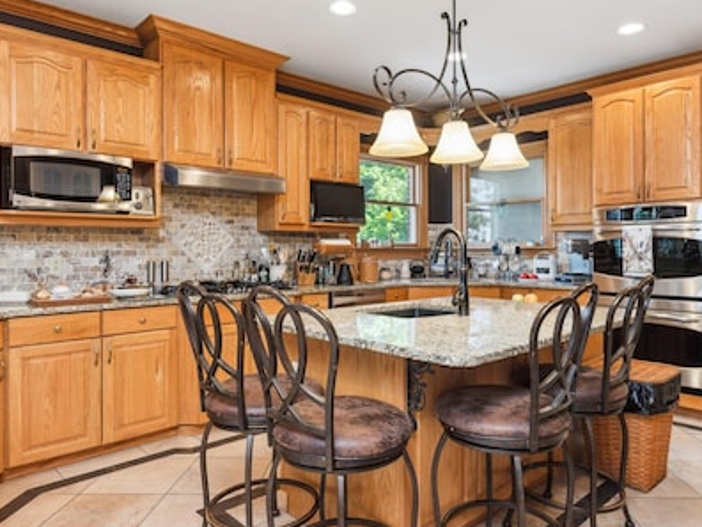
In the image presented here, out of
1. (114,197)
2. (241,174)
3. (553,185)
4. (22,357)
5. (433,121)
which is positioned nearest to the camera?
(22,357)

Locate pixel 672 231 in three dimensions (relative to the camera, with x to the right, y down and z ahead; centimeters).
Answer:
(226, -23, 371)

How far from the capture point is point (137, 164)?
3.59 m

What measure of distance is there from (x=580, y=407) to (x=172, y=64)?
10.3 ft

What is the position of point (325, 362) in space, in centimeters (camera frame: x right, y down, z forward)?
(-10, 41, 224)

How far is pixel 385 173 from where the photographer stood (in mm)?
5331

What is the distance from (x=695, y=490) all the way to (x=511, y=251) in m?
2.84

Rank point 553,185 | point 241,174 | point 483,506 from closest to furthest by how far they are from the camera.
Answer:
point 483,506 < point 241,174 < point 553,185

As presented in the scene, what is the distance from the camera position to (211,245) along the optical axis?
415 cm

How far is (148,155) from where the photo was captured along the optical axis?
11.4ft

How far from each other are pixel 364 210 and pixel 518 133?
5.51ft

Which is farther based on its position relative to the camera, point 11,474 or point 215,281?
point 215,281

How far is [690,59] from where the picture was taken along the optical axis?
151 inches

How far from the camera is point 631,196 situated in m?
3.94

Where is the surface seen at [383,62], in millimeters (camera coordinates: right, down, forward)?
(261, -1569, 4175)

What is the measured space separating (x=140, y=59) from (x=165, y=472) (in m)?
2.46

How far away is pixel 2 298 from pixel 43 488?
1096 mm

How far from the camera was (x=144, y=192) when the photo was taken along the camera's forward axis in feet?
11.6

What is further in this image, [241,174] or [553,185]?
[553,185]

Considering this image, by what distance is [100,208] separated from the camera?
3.26 m

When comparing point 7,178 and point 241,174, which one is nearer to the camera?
point 7,178

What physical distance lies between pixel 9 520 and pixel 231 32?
2977mm

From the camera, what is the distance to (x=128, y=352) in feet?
10.4
